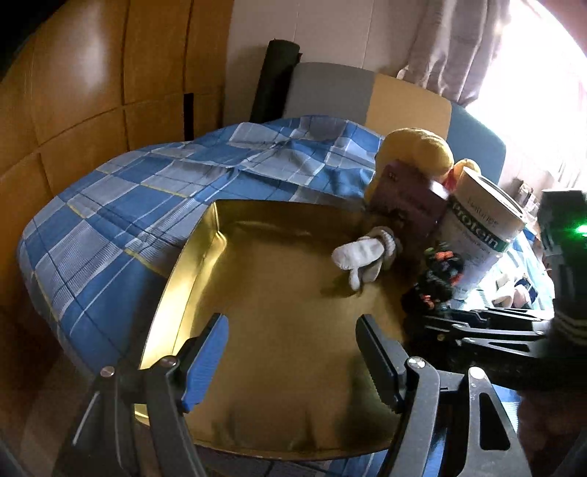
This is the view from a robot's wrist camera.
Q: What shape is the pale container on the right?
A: It is a cylinder.
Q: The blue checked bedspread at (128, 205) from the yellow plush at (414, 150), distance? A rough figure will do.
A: About 50cm.
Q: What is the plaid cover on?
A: The bed.
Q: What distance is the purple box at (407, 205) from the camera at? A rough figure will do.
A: About 28cm.
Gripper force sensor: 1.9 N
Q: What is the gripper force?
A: 1.9 N
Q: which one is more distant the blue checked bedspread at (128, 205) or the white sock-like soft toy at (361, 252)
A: The blue checked bedspread.
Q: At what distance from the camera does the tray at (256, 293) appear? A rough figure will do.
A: About 24cm.
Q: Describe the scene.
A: A shiny, gold-brown tray with rounded corners sits on a bed with a blue plaid cover, and a small white and grey soft item lies in it. To its right are a yellow fuzzy toy, a dark purple box, a pale can and other items, with black gripper parts in the foreground. Behind are a padded headboard, a curtain and a bright window, with brown wooden panels on the left.
